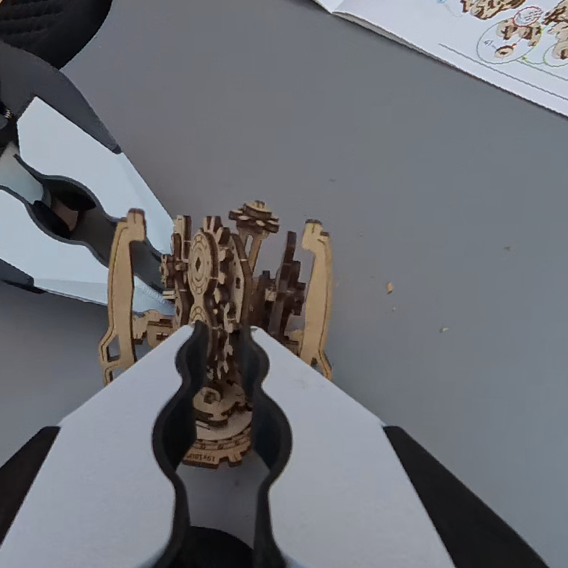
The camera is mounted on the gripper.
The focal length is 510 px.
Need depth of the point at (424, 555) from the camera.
2.7 inches
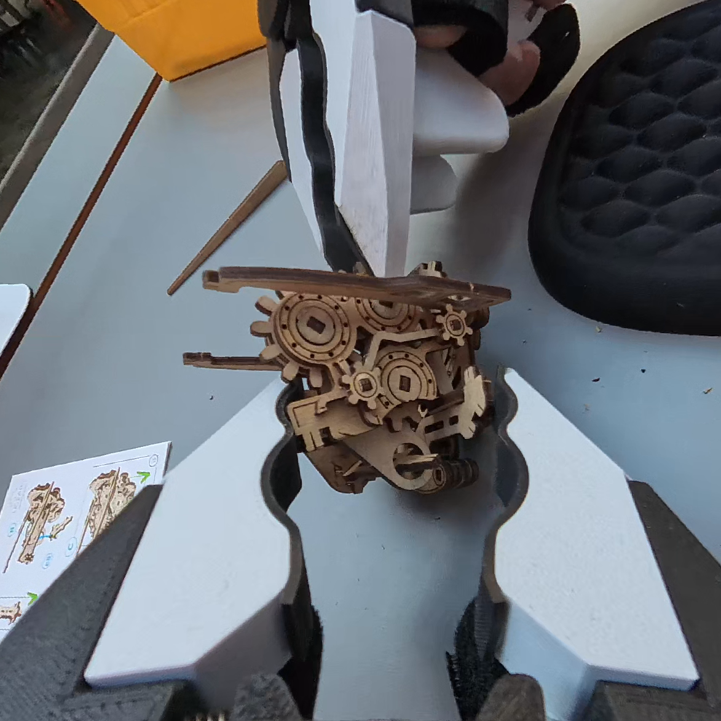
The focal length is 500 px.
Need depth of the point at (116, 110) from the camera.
20.9 inches
